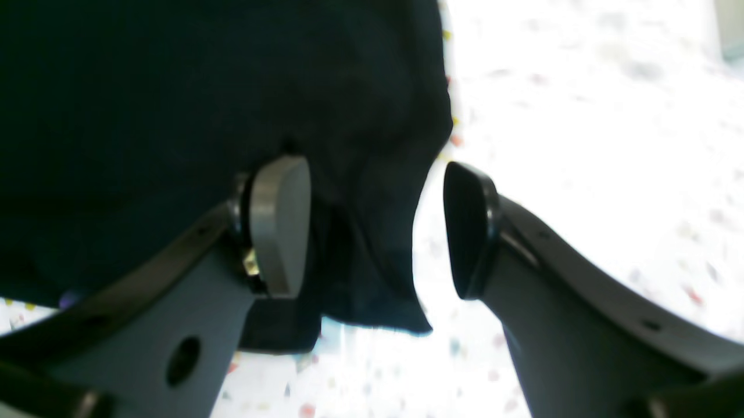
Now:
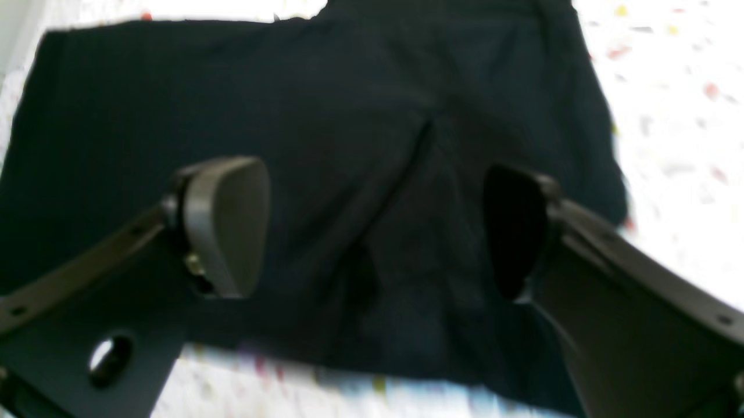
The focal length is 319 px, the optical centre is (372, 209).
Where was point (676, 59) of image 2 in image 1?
out of view
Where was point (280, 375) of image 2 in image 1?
hidden
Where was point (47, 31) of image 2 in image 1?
out of view
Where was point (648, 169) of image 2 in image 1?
[492, 89]
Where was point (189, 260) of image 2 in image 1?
on the gripper
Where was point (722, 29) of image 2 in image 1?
out of view
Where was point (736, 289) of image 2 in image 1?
[555, 203]
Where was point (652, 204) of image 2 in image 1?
[493, 124]
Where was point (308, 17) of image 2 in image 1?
out of view
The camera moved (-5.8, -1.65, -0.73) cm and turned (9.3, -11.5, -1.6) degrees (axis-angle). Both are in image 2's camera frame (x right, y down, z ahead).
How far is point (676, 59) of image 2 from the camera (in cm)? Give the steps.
Match in image 1: out of view, so can't triangulate
Estimated depth ~ 20.8 cm
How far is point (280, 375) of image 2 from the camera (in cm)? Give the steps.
Match in image 1: hidden, so can't triangulate
Estimated depth ~ 24.8 cm
